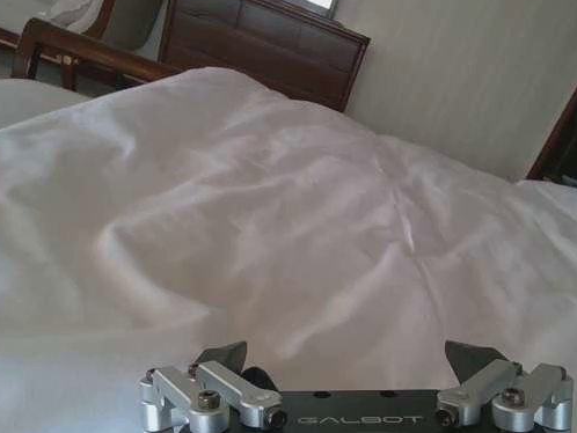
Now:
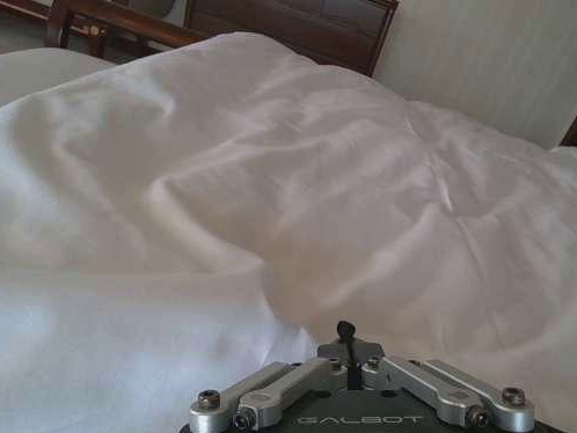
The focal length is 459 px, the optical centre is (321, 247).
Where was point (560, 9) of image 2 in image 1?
[523, 49]
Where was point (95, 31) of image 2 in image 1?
[68, 61]
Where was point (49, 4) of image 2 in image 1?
[19, 33]
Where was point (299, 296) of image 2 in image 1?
[249, 348]
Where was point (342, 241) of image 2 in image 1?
[299, 286]
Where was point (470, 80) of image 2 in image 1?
[441, 114]
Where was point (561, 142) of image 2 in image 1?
[527, 176]
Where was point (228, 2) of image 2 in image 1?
[203, 36]
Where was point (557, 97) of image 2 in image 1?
[523, 131]
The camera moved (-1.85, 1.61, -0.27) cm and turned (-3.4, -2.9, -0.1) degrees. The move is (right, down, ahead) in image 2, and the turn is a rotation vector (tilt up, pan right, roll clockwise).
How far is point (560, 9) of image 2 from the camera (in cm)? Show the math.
Match in image 1: (523, 49)
Lens distortion: small
With the camera's turn undone = (523, 49) rotated by (3.4, 2.9, 0.1) degrees = (558, 11)
Shift in x = 558 - 560 = -2 px, too small to triangulate
Depth by eye ≈ 300.2 cm
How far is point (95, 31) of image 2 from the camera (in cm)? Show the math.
Match in image 1: (68, 61)
Lens distortion: small
With the camera's turn undone = (68, 61) rotated by (3.4, 2.9, 0.1) degrees = (92, 33)
Shift in x = 92 - 95 = -3 px, too small to triangulate
Depth by eye ≈ 230.6 cm
